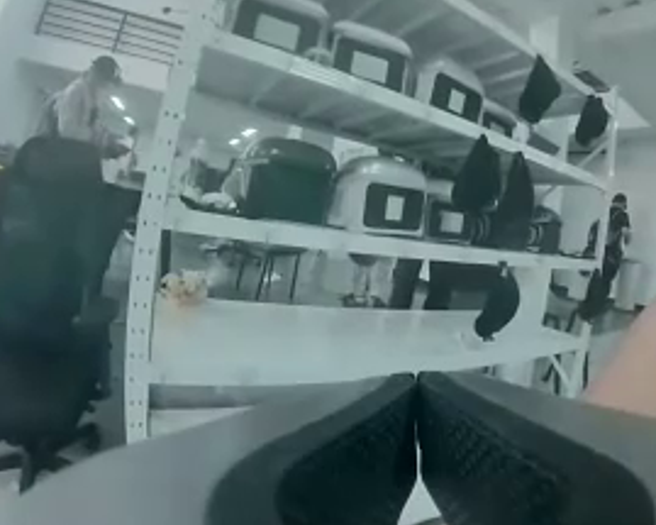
For this image, determine the depth of the point at x=537, y=365. (in m)
Answer:
About 2.47 metres from the camera.
Of the point at x=459, y=274 and the point at x=469, y=206, which one is farther from the camera?
Answer:
It would be the point at x=459, y=274.
Which one is closer to the lens, the point at x=157, y=323 or the point at x=584, y=94, in this image?
Answer:
That would be the point at x=157, y=323.
Let me know the depth of the point at x=415, y=196. (in m)
Answer:
Close to 1.24 metres.
Distance of the point at x=415, y=196 relative to the point at x=584, y=94? (in m)
Answer:
About 1.13 metres.
